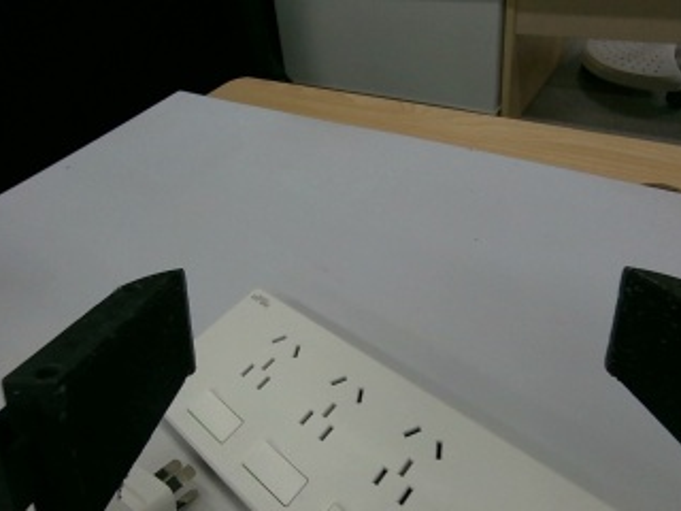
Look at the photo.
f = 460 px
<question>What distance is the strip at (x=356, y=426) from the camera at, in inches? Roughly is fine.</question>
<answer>8 in.</answer>
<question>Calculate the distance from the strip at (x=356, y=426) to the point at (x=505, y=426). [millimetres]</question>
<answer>73 mm.</answer>
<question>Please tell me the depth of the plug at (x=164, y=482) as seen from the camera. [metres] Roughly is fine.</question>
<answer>0.21 m.</answer>
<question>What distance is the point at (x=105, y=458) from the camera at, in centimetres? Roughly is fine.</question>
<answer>7 cm.</answer>
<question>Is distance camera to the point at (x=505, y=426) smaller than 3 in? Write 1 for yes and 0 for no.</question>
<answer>0</answer>
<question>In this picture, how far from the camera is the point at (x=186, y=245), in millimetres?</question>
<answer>363 mm.</answer>
